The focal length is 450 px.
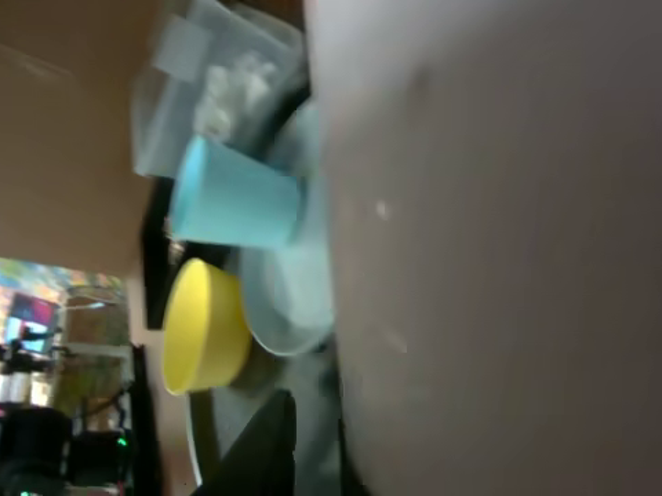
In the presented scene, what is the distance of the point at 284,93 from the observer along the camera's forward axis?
0.433 meters

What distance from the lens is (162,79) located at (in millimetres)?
669

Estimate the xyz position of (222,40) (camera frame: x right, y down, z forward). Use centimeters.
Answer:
(-16.4, -31.4, 66.8)

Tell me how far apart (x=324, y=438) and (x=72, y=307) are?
240.7 centimetres

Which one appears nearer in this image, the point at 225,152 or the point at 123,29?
the point at 225,152

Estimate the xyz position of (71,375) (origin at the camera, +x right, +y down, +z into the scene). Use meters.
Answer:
(-1.319, 0.647, 2.210)

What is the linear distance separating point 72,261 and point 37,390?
4.930 feet

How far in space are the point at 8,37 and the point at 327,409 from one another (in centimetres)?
83.5

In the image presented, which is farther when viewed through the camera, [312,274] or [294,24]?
[294,24]

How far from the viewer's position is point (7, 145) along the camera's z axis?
790 mm

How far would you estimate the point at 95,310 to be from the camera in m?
2.298

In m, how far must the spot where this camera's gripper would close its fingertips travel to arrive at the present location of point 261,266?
0.285

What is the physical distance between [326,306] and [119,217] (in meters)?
0.798

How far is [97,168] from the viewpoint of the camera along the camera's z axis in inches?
34.56

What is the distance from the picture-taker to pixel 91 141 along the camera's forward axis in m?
0.850

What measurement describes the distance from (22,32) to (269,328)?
29.46 inches

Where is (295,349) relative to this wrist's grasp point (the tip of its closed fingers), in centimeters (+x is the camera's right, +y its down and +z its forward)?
(-2.0, 3.2, 20.1)

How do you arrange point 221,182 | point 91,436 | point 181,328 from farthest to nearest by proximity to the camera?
point 91,436 → point 181,328 → point 221,182

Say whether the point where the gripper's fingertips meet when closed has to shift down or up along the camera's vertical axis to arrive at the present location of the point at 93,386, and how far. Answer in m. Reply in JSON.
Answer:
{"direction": "down", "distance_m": 0.677}

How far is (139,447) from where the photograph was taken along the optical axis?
0.556m

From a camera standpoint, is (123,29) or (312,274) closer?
(312,274)

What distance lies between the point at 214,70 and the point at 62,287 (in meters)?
2.333

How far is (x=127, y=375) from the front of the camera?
67.7 centimetres

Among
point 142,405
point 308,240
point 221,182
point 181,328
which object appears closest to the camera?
point 221,182

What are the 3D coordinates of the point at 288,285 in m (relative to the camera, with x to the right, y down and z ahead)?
(-0.032, 0.029, 0.342)

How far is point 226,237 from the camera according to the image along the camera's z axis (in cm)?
32.0
